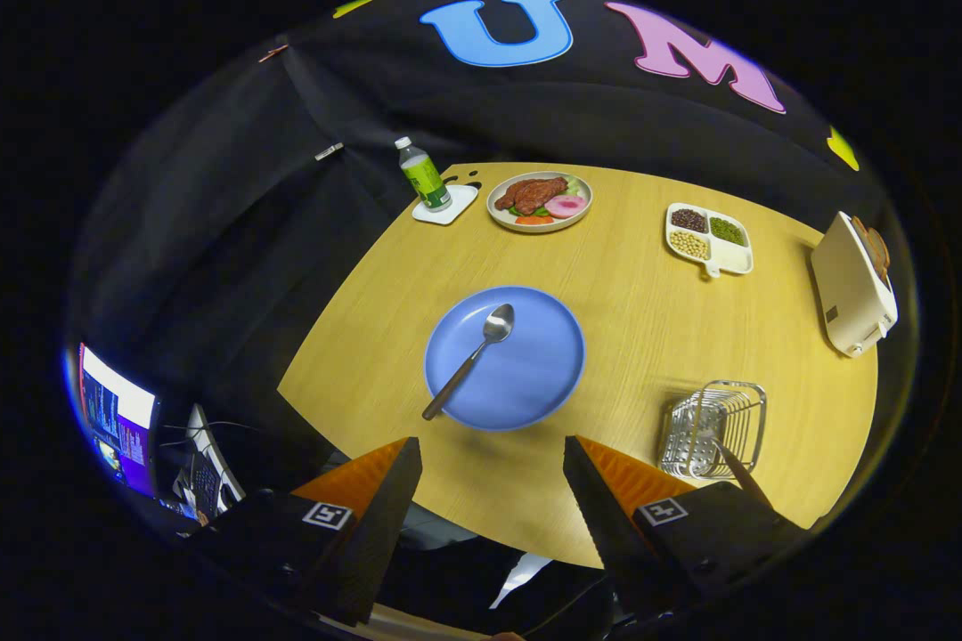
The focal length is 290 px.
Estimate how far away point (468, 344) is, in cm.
38.6
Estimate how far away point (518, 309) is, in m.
0.39
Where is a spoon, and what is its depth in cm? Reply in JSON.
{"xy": [501, 321], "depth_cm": 38.4}
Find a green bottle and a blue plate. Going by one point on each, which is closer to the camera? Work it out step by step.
Green bottle: at (418, 167), depth ~ 46.8 cm
Blue plate: at (520, 381), depth ~ 34.6 cm
Depths: 34.6 < 46.8
Closer to the camera: blue plate
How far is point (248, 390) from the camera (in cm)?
66.1
